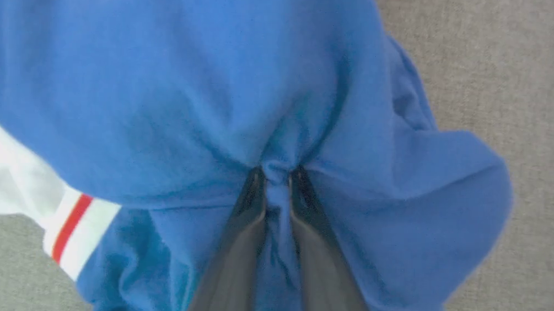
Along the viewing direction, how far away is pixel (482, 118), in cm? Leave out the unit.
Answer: 12.3
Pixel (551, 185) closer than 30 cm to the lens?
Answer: Yes.
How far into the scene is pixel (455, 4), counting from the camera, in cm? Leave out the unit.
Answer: 12.6
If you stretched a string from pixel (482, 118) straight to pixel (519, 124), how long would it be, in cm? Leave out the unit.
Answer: 2.0
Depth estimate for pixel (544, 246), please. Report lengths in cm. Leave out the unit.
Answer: 12.1
